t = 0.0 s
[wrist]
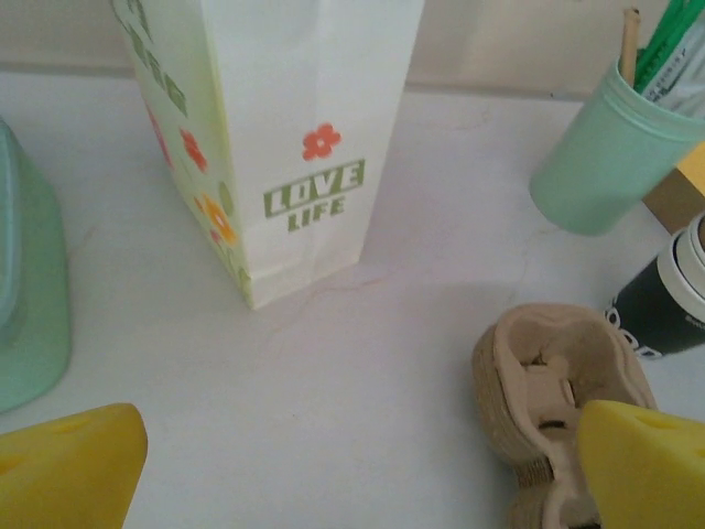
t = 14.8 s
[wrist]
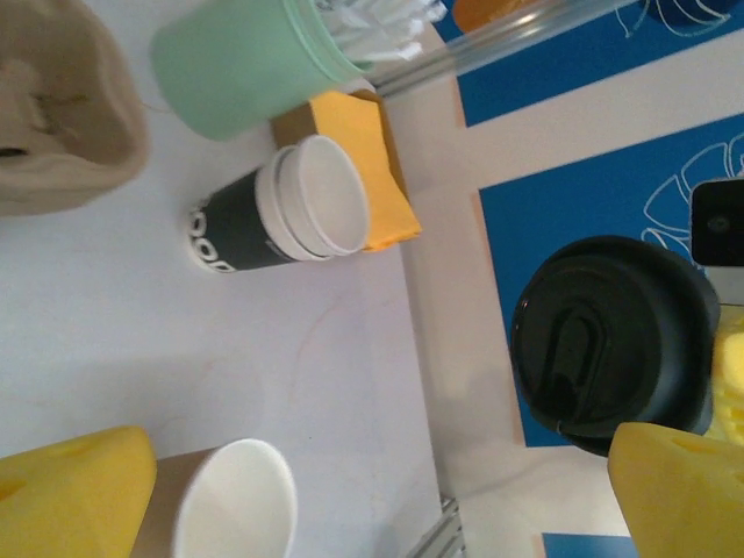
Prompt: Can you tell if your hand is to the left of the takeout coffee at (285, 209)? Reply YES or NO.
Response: NO.

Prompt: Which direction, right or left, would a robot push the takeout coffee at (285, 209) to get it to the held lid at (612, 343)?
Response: Right.

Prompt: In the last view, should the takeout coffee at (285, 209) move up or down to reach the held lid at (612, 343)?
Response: Down.

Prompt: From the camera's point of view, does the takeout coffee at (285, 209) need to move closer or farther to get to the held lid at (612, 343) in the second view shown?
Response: Closer.

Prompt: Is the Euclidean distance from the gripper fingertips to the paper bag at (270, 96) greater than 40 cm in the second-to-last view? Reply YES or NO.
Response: NO.

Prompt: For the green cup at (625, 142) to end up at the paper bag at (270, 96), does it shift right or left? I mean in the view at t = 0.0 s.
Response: Left.

